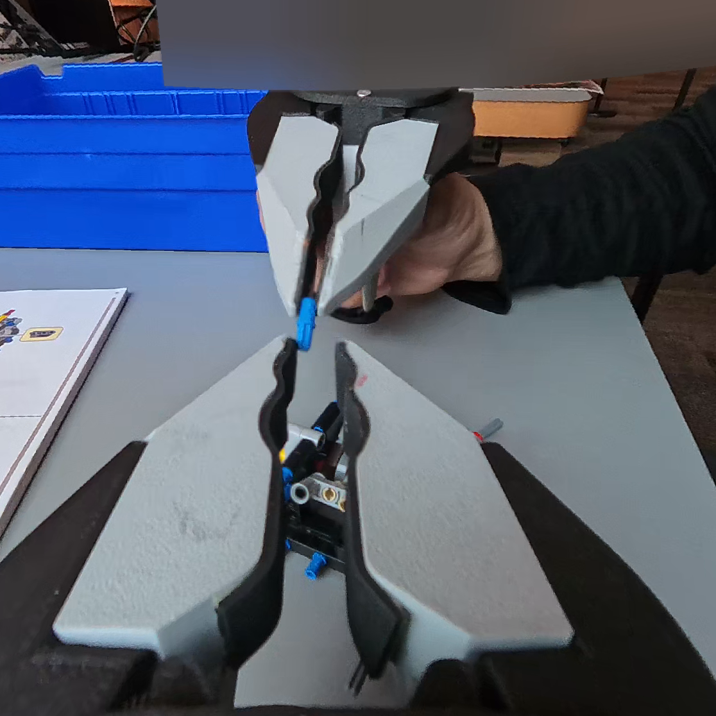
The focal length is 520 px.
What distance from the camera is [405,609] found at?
2.60 inches

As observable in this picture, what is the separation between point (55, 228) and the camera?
400 mm

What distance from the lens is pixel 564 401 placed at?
278mm

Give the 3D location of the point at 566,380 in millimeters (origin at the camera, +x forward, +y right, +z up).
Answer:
(292, 111, -13)

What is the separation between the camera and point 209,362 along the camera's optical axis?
0.970 feet

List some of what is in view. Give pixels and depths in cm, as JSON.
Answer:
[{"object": "blue bin", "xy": [102, 163], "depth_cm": 36.3}, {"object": "blue pin", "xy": [306, 324], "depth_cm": 15.3}]

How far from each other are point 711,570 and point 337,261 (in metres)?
0.183

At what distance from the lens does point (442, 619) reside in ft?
0.212

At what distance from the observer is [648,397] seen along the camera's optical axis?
282mm

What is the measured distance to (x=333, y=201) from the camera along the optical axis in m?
0.235

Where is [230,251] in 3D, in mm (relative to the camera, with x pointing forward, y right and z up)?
(410, -104, 85)

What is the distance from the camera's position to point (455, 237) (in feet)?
0.913

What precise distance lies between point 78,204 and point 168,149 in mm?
92

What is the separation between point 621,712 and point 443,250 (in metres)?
0.242
